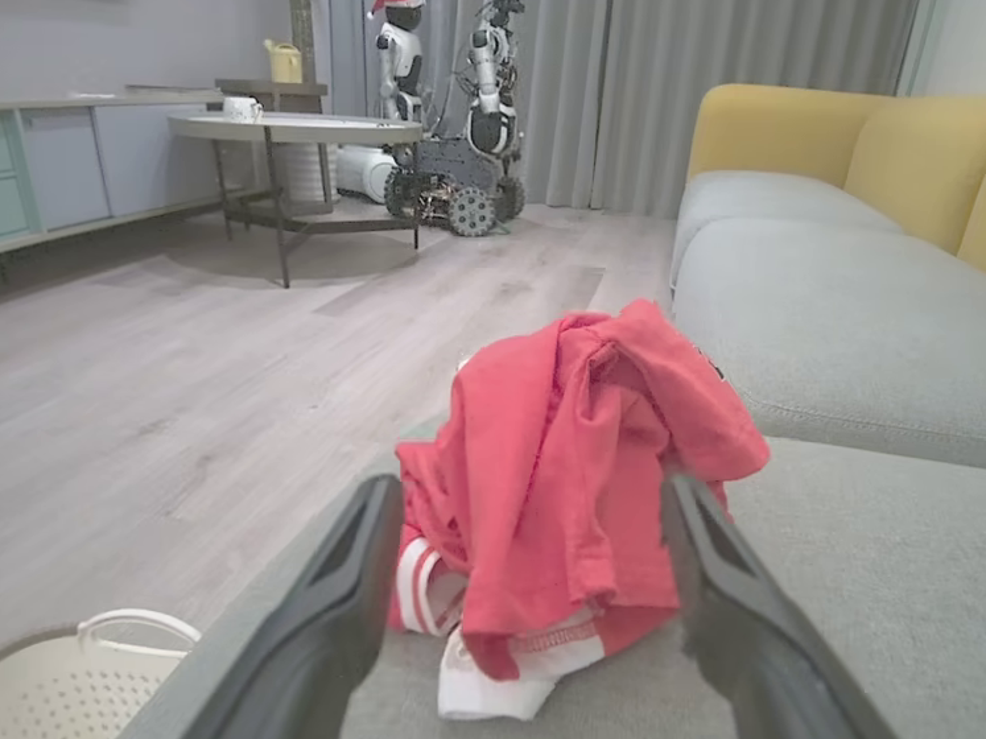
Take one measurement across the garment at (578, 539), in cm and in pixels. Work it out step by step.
Actual size ≈ 14.0 cm
Opposite edges: (458, 371), (646, 634)
Size in the image = √((646 − 458)² + (634 − 371)²) = 323 px
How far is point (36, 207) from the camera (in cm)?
170.5
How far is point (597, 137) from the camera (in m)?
3.510
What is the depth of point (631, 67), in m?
3.325
